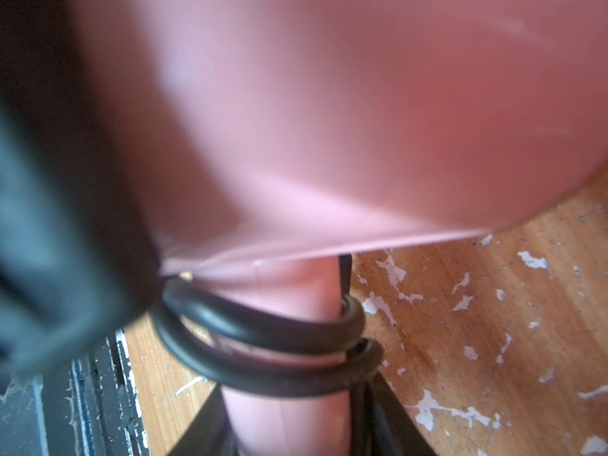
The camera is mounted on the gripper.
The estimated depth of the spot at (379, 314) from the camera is 14.1 centimeters.
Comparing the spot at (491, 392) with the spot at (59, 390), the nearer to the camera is the spot at (491, 392).
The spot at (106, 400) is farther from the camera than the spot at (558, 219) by 9.1 centimeters.
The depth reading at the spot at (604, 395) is 10.8 centimeters.
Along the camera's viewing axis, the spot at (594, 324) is 11.1 centimeters out.
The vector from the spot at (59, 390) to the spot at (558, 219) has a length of 37.7 centimeters.
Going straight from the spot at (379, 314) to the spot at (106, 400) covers 22.9 centimeters.
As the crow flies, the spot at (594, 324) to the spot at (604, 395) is 2.6 centimeters.
